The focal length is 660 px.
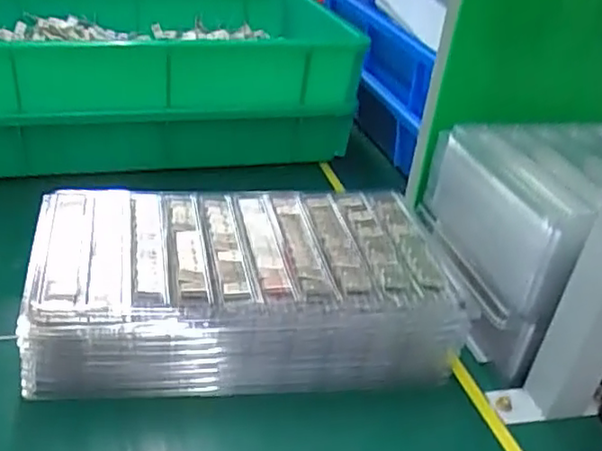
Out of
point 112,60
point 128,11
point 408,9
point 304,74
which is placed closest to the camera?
point 112,60

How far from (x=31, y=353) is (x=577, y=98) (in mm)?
570

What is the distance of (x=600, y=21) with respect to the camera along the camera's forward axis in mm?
629

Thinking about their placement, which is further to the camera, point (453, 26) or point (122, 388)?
point (453, 26)

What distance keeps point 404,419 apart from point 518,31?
13.93 inches

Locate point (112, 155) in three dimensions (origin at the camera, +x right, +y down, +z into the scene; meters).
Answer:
(-0.206, -0.076, 0.709)

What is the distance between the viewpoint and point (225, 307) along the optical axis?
422 millimetres

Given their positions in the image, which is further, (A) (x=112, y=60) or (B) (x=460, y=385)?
(A) (x=112, y=60)

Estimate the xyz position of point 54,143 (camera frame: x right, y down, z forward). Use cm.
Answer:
(-25.7, -8.5, 67.5)

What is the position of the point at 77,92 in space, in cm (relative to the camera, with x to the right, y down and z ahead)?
(-22.2, -13.1, 64.9)

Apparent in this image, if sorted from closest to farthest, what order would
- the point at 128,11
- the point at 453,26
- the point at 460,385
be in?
1. the point at 460,385
2. the point at 453,26
3. the point at 128,11

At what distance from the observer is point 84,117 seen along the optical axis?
66.4 cm

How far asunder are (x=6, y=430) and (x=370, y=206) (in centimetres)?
32.4

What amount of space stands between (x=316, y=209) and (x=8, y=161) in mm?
344

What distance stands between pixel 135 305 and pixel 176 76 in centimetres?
33.0

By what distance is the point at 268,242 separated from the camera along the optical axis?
0.489 meters

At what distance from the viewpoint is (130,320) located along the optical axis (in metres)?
0.406

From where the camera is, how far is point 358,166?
810 millimetres

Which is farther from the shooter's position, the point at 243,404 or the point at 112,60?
the point at 112,60

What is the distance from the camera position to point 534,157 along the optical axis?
0.567m

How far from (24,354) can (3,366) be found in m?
0.064

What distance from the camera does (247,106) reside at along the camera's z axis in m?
0.716

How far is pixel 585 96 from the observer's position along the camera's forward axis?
0.694 metres
